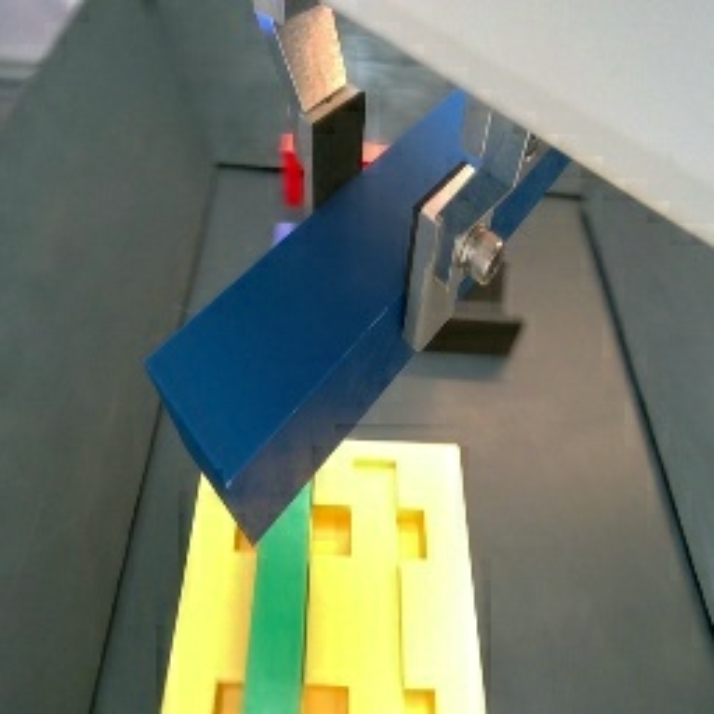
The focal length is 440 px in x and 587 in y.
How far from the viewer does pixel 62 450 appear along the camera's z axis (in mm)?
369

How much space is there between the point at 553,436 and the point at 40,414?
49.5 centimetres

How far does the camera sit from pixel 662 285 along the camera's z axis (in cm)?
56.9

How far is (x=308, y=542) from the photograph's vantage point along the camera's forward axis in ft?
1.098

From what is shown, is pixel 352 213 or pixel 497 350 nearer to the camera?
pixel 352 213

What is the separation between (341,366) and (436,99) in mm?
582

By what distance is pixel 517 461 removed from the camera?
459 millimetres

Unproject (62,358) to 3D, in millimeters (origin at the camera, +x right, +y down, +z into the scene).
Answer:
(-257, -1, 389)

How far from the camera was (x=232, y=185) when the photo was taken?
0.629 m

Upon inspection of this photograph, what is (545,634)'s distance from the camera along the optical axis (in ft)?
1.267

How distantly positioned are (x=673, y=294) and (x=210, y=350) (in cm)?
64.2

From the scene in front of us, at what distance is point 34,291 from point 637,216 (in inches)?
29.50

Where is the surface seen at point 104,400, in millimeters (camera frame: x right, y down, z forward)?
(-231, 28, 410)

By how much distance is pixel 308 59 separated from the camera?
0.431 feet

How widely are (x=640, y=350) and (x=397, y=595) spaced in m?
0.386

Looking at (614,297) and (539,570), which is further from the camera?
(614,297)

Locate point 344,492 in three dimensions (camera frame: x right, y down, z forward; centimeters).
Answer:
(-0.4, 8.6, 37.9)

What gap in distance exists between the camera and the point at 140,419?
0.436m

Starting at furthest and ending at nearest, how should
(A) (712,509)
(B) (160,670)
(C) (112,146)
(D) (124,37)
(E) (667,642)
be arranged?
(D) (124,37) → (C) (112,146) → (A) (712,509) → (E) (667,642) → (B) (160,670)

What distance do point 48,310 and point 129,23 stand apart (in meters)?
0.339

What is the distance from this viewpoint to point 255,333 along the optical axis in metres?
0.131

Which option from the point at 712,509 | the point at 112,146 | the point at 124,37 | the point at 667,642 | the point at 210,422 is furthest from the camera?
the point at 124,37

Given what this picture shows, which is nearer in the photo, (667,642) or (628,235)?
(667,642)
